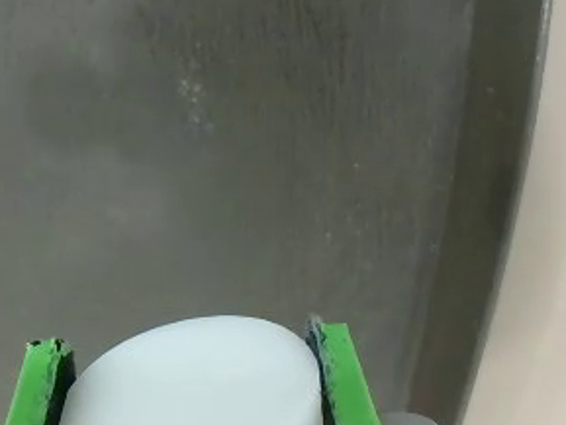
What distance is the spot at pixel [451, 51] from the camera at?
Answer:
0.229 m
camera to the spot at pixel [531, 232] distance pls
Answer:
0.261 m
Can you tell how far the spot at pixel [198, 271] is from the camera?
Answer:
0.268 m
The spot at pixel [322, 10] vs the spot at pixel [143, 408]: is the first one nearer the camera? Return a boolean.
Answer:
False
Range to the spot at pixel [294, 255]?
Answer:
0.264 m
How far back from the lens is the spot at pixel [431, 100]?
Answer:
0.236 m
